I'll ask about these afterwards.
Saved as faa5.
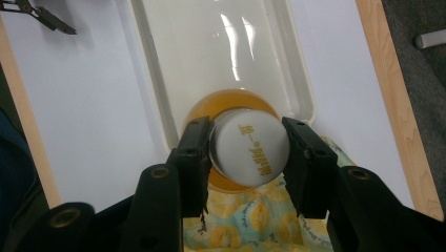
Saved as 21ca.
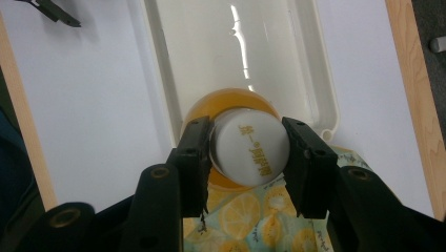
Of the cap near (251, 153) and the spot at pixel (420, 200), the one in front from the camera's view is the cap near (251, 153).
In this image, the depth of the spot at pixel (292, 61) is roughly 307 mm.
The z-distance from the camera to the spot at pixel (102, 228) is 62 mm.
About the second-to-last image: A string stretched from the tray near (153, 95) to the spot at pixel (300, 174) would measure 236 mm.
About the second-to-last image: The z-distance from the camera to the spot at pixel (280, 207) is 314 mm.
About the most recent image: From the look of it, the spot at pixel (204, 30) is 288 mm from the camera.
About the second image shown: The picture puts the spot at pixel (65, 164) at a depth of 263 mm.
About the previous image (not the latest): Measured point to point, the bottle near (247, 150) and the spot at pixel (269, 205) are 255 mm apart.
